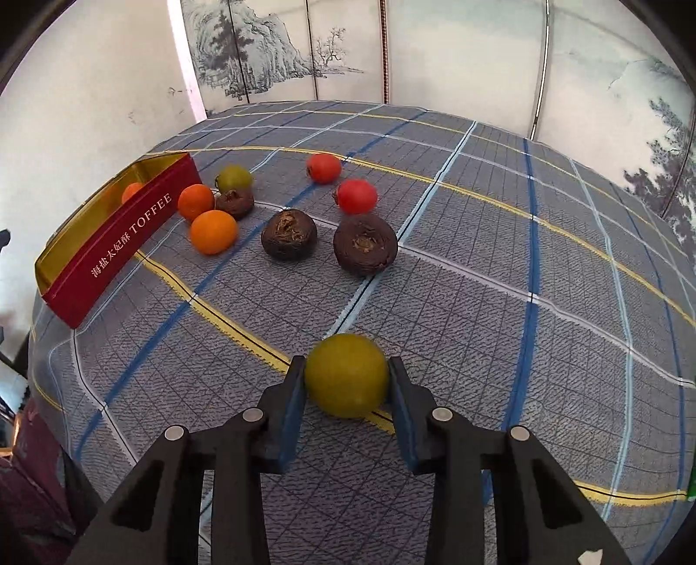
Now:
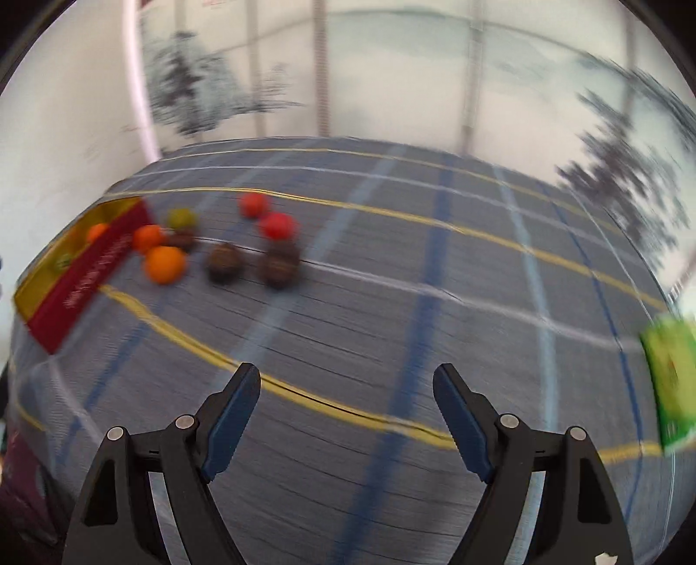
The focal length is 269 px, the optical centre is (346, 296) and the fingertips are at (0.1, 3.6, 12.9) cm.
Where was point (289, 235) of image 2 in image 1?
[368, 206]
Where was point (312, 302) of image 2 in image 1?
[398, 295]
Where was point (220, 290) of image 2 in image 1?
[280, 269]
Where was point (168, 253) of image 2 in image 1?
[219, 218]
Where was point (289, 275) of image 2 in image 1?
[374, 259]
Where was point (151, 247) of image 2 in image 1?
[197, 210]
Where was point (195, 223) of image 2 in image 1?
[251, 184]
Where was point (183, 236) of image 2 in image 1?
[237, 199]
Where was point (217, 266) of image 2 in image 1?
[279, 238]
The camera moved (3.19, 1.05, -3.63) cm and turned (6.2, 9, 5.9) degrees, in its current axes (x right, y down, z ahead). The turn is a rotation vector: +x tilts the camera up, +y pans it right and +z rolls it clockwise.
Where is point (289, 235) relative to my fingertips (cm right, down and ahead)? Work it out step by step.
In image 1: (368, 206)
Lens distortion: too large to triangulate
Estimated depth ≈ 24.2 cm
Right of the camera ≈ -5.3 cm
Down from the camera ≈ -5.7 cm
From the fingertips = (right, down, depth) − fingertips = (-5.3, -5.7, 24.2) − (0.1, 3.6, 12.9) = (-5.4, -9.3, 11.3) cm
Between the fingers? no
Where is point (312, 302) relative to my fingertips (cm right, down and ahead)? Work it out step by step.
In image 1: (398, 295)
Lens distortion: small
With the camera's turn undone = (398, 295) rotated by (-6.2, -9, -5.9) degrees = (356, 321)
Disparity in x = 356 − 312 = 44 px
Pixels from centre = 356 − 346 = 10 px
Depth = (focal length × move right − pixels from centre × move ahead) / disparity = (269 × 3.19 − 10 × (-3.63)) / 44 = (858.11 − (-36.3)) / 44 = 894.41 / 44 = 20.3 cm
Right of the camera = (x − centre x) × depth / focal length = (312 − 346) × 20.3 / 269 = -2.6 cm
Down from the camera = (y − centre y) × depth / focal length = (302 − 296) × 20.3 / 269 = 0.5 cm
From the fingertips = (right, down, depth) − fingertips = (-2.6, 0.5, 20.3) − (0.1, 3.6, 12.9) = (-2.7, -3.1, 7.4) cm
Between the fingers? no
